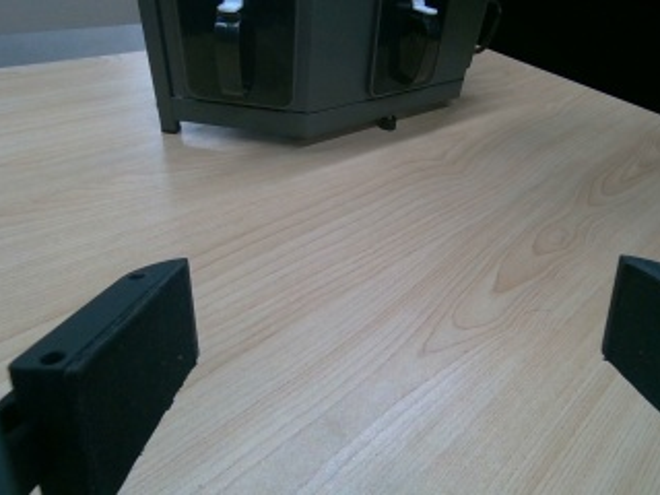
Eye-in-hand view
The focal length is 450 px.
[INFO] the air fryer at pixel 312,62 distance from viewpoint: 317 mm
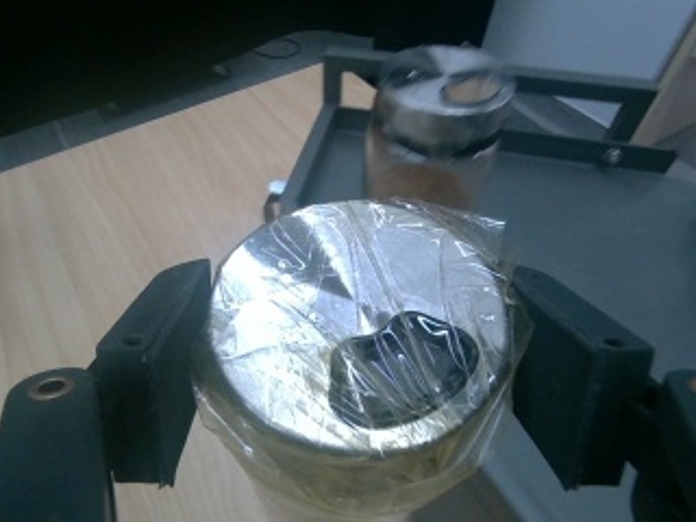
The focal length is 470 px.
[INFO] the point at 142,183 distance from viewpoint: 541 mm
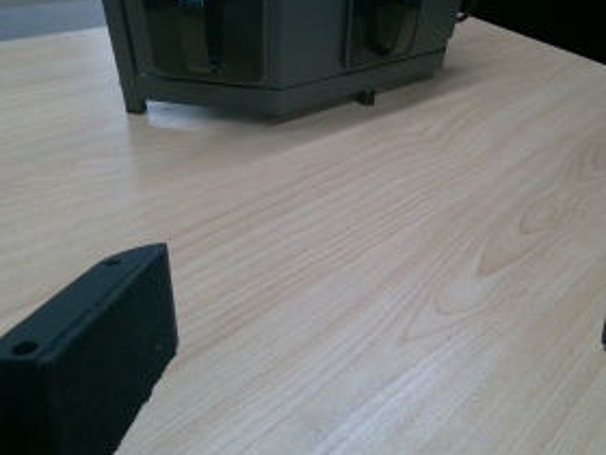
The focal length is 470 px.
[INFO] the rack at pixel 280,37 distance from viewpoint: 317 mm
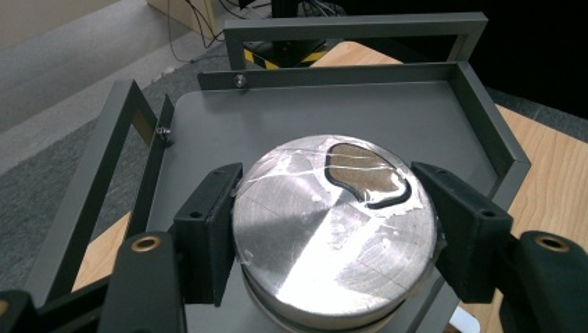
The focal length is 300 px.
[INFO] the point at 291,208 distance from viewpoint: 81 mm
